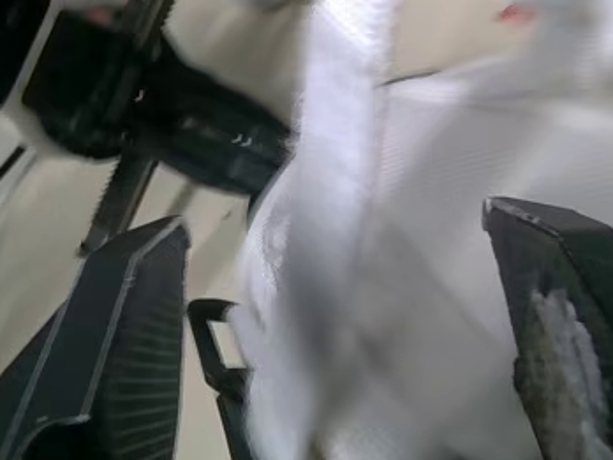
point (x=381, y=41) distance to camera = 8.8 cm
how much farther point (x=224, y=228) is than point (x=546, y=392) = 16.7 cm
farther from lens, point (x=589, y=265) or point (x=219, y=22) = point (x=219, y=22)
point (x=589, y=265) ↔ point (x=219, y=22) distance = 26.3 cm
